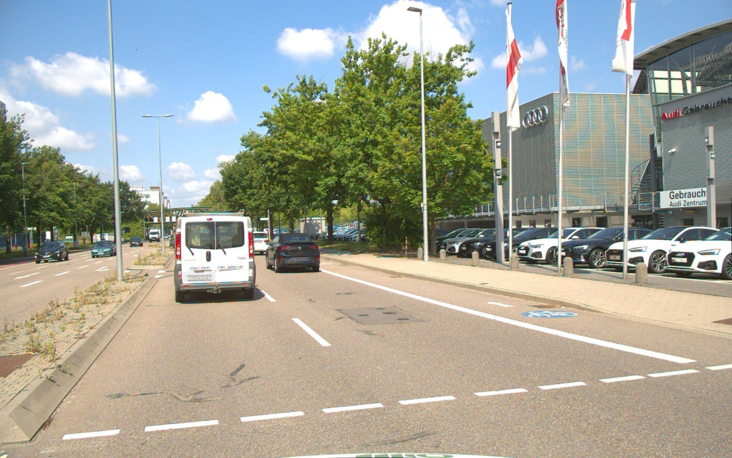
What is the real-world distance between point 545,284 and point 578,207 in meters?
36.8

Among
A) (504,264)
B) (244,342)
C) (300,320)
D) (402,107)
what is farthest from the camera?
(402,107)

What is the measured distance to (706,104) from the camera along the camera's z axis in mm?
36017

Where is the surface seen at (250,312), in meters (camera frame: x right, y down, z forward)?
(-2.45, 1.68, 12.38)

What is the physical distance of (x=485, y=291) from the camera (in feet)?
51.8

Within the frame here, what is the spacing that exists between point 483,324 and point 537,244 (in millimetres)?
14427

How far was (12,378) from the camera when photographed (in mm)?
6079

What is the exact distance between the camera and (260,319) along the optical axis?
11.3m

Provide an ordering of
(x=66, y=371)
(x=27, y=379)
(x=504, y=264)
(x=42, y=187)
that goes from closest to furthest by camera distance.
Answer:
(x=27, y=379)
(x=66, y=371)
(x=504, y=264)
(x=42, y=187)

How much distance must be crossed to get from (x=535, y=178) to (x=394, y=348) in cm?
4885

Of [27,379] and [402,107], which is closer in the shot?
[27,379]

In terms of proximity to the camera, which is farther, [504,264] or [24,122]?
[24,122]

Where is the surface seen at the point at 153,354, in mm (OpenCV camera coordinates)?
(-2867, 1615, 8071)

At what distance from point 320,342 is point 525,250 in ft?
55.1

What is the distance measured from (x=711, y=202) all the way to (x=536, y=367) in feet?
107

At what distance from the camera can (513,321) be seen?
1025 cm

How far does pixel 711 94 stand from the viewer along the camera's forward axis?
117ft

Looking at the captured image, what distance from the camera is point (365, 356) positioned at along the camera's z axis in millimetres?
7635

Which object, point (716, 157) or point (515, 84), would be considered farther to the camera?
point (716, 157)

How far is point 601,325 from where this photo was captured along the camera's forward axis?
9546 millimetres

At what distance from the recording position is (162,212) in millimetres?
47880

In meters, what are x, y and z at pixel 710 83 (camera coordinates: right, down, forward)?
(20.51, -8.18, 37.30)

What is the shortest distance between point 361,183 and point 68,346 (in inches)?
1235
